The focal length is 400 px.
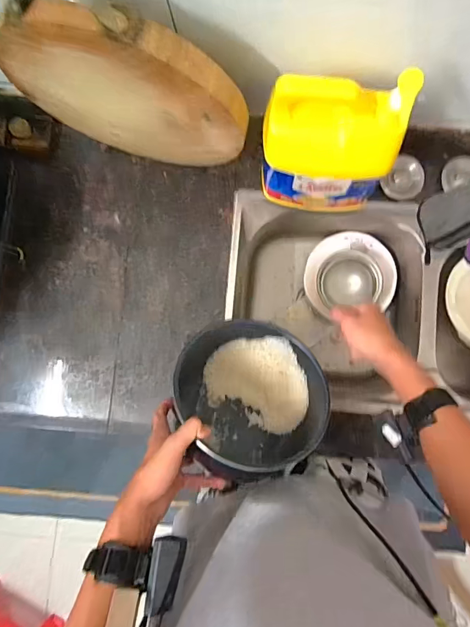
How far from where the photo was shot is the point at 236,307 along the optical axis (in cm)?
79.3

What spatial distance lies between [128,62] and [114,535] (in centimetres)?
53.8

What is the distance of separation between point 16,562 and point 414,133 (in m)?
2.032

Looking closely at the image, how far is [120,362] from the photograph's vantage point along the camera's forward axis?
0.791 m

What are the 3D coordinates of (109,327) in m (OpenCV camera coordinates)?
(-0.239, 0.024, 0.794)

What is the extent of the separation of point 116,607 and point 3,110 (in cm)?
82.7

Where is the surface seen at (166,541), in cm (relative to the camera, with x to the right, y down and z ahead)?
(-7.6, 25.3, 47.6)

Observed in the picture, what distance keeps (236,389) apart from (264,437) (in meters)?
0.092

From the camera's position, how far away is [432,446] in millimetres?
474

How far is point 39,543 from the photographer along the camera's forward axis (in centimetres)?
173.0

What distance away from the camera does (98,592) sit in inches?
17.37

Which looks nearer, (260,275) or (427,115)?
(427,115)

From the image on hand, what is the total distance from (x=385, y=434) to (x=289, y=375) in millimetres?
196

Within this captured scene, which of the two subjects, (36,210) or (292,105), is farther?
(36,210)

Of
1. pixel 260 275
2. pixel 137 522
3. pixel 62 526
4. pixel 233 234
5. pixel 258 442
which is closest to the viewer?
pixel 137 522

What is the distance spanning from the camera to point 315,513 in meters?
0.551

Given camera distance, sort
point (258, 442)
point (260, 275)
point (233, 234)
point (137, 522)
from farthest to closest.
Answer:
point (260, 275) → point (233, 234) → point (258, 442) → point (137, 522)

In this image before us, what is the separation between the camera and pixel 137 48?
0.438 metres

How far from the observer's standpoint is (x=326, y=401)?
59.9 cm

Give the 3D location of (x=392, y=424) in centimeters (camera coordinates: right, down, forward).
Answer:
(20.6, 14.3, 52.2)

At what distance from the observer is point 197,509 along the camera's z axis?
0.631 metres

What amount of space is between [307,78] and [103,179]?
0.483m

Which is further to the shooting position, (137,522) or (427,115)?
(427,115)
